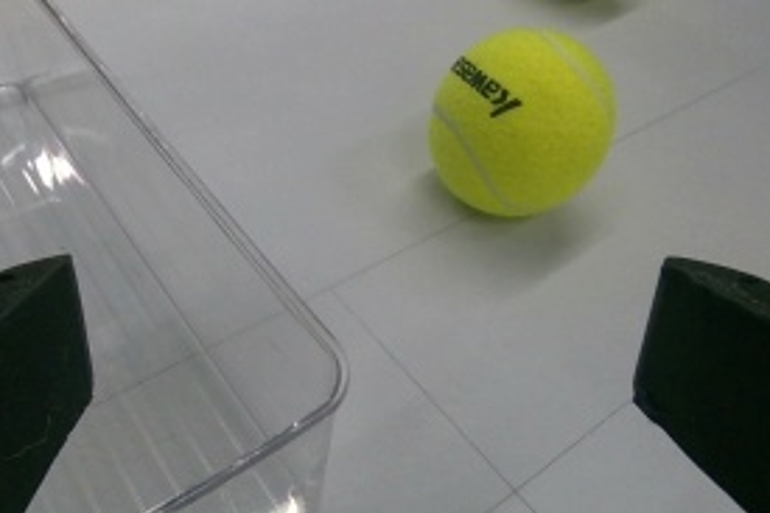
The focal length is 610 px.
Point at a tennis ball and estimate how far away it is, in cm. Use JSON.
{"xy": [525, 107], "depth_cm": 19.8}
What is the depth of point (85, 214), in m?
0.234
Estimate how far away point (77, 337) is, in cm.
9.0
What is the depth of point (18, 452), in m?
0.075
